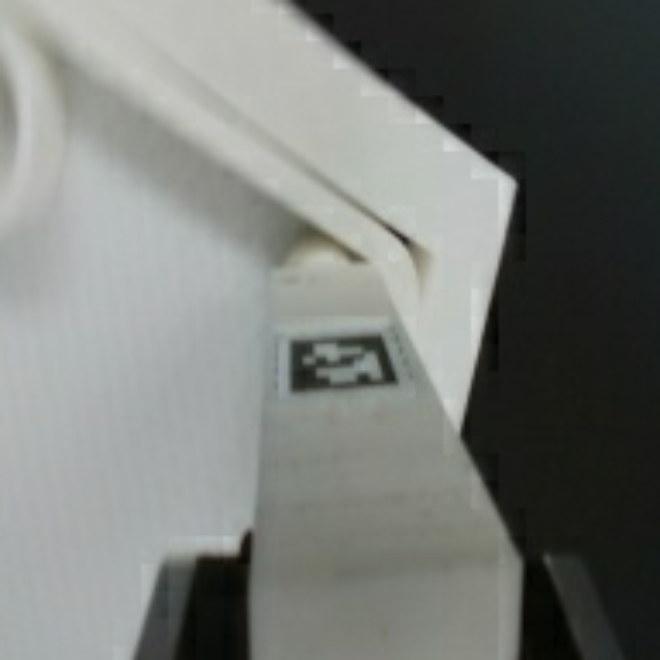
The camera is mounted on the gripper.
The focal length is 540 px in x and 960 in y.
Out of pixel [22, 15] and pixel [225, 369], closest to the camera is pixel [22, 15].
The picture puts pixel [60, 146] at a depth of 167 millimetres.
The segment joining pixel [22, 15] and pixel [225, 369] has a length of 83 millimetres.
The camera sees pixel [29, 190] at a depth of 152 millimetres.
